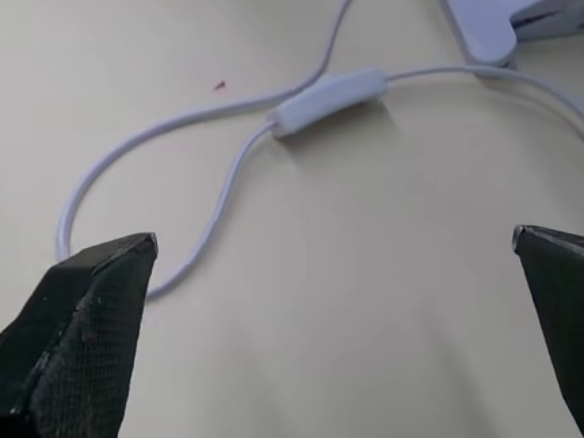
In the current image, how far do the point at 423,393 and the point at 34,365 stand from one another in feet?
0.578

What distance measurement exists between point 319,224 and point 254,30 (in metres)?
0.110

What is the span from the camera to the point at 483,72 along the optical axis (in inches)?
10.48

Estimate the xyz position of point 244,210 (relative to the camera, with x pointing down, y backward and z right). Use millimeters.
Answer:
(-4, -235, -21)

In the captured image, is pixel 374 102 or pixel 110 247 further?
pixel 374 102

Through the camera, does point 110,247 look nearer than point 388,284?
Yes

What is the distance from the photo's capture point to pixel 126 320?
87mm

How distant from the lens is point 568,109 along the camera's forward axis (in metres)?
0.269

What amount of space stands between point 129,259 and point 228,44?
0.202 meters

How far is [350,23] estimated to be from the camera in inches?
11.00

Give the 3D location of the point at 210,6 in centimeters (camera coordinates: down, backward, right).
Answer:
(-11.2, -27.6, -4.3)

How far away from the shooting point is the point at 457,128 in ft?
0.856

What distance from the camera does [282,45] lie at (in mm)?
270

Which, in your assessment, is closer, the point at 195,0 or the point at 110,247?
the point at 110,247

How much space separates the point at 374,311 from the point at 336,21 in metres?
0.152

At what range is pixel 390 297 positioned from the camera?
22.6 cm

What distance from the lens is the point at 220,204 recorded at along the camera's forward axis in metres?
0.228

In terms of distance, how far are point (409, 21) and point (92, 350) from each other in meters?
0.260

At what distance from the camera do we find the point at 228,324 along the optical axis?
211 millimetres

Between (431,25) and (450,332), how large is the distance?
0.533 feet

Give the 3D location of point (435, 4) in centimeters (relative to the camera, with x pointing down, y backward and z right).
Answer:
(-11.7, -28.8, 7.8)
